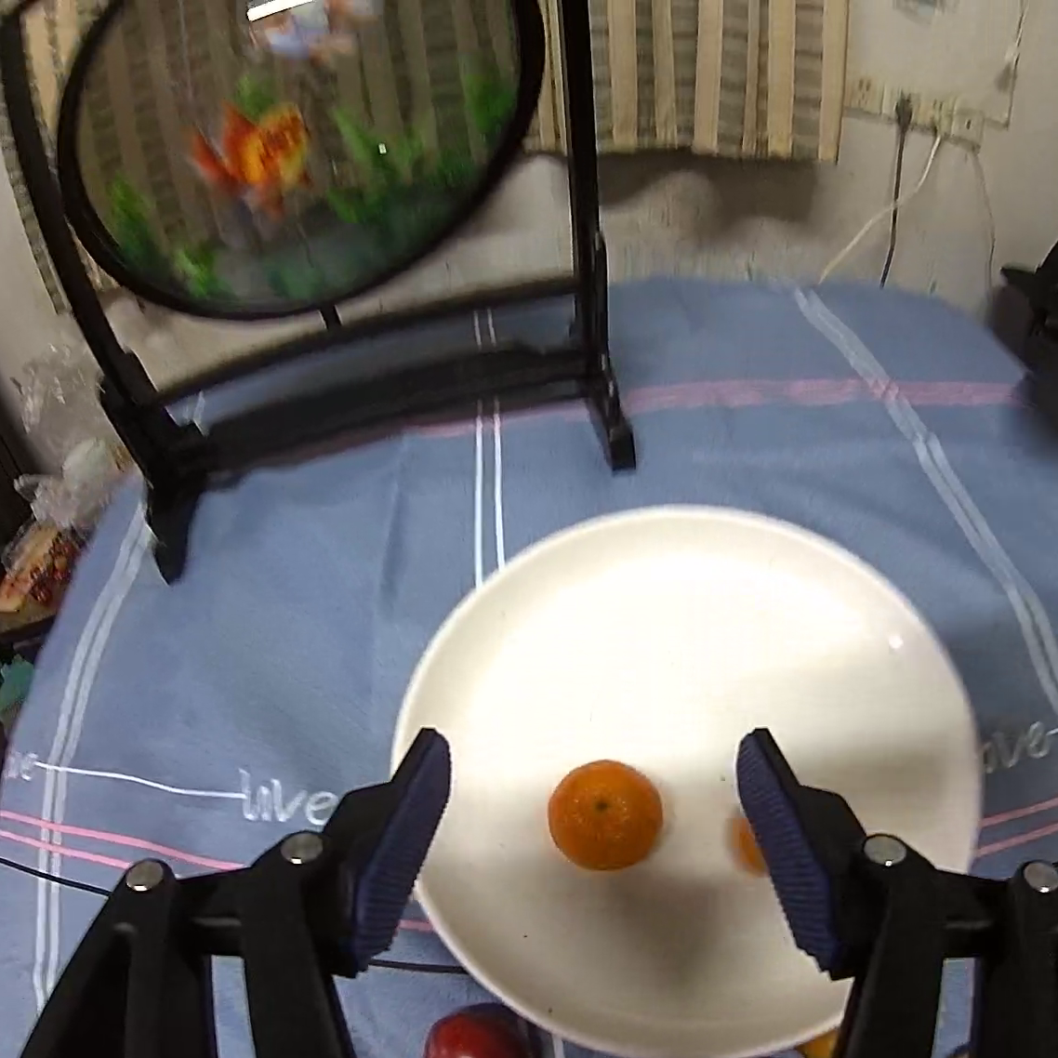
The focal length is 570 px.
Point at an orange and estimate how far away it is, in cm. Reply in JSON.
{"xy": [603, 807], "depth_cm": 20.0}
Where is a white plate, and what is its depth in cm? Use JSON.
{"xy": [640, 640], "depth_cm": 27.9}
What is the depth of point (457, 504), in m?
0.35
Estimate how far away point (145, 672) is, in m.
0.28
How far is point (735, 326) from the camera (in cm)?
44.8
